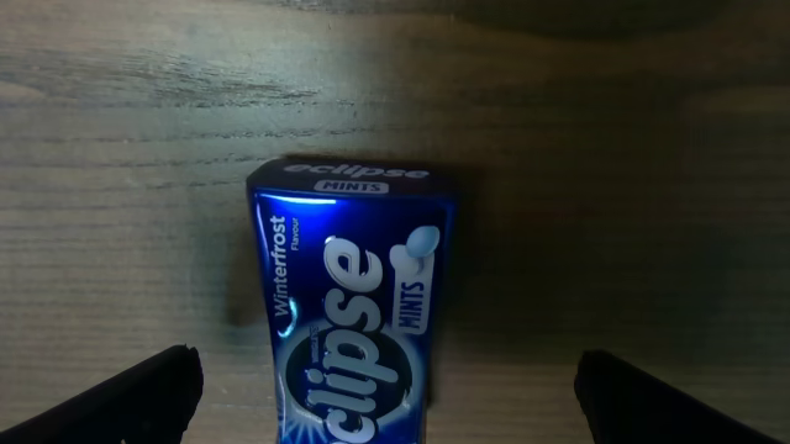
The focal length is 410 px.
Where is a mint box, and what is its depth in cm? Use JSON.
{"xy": [352, 322], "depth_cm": 7.9}
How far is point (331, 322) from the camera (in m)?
0.08
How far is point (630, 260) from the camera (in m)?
0.10
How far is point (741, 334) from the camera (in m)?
0.11
